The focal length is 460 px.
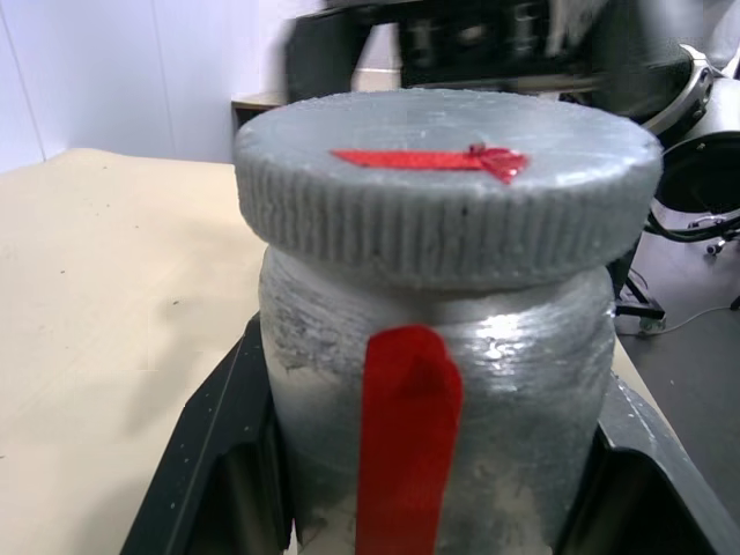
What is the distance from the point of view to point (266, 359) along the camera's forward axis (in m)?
0.064

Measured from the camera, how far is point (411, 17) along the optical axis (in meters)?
0.129

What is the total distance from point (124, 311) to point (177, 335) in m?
0.058

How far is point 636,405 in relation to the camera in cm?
6.5

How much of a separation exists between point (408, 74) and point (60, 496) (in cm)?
25.2

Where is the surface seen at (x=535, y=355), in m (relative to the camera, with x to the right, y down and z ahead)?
(0.020, 0.009, 0.056)

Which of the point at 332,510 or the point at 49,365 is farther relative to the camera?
the point at 49,365

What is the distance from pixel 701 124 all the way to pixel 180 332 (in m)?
0.365

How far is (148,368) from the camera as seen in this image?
303 mm

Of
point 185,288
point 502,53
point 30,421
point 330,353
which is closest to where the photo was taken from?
point 330,353

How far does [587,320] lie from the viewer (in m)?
0.058

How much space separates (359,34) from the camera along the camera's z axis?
127mm

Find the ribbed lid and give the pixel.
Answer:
(446, 174)

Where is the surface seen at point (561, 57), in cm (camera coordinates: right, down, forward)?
(5.2, -6.0, 12.1)

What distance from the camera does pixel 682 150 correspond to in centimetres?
26.1

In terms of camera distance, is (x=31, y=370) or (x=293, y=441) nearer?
(x=293, y=441)

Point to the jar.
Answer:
[439, 393]

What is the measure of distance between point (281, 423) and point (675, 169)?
0.967 ft

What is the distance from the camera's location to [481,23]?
0.125 metres
